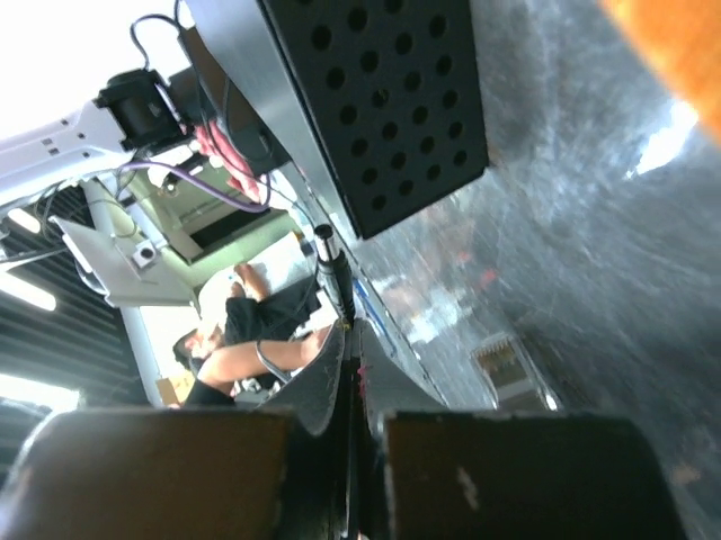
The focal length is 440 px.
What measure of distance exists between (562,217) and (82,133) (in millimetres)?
514

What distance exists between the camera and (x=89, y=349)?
3413 mm

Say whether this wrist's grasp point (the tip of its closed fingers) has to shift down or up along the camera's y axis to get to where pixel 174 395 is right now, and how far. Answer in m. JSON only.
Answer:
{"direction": "down", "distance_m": 0.933}

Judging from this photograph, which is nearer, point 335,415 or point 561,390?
point 335,415

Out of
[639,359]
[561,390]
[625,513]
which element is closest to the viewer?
[625,513]

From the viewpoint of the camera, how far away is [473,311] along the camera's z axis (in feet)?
0.407

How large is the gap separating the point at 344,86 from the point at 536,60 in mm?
23

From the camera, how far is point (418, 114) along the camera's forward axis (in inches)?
2.45

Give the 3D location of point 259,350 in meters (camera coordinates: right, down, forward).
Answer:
(-0.237, 0.191, 1.060)

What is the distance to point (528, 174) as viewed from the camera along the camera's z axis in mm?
64

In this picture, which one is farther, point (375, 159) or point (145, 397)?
point (145, 397)

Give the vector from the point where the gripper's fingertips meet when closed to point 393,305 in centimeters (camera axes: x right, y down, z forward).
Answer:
(2.4, 0.1, 13.1)

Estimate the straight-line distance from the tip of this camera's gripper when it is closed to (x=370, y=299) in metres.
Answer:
0.239

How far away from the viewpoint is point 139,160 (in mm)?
499

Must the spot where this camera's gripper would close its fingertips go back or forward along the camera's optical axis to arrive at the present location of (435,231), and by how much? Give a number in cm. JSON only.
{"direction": "back", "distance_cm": 3.0}

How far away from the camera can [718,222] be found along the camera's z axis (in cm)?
4.0

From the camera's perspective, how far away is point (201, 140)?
1.733 ft

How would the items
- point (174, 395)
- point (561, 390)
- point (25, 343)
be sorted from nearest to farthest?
point (561, 390)
point (25, 343)
point (174, 395)

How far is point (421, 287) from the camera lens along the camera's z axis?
172 millimetres

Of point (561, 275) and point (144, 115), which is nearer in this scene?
point (561, 275)

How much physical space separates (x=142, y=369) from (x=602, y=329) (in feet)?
14.260

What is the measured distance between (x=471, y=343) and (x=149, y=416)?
0.125 metres

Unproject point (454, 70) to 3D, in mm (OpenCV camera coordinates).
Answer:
(13, -28, 60)

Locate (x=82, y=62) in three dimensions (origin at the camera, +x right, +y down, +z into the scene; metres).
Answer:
(-0.448, -0.340, 0.709)

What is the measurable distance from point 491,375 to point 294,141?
6.7 cm

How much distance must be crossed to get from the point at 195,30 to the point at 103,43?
518 mm

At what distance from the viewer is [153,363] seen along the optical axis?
3866 mm
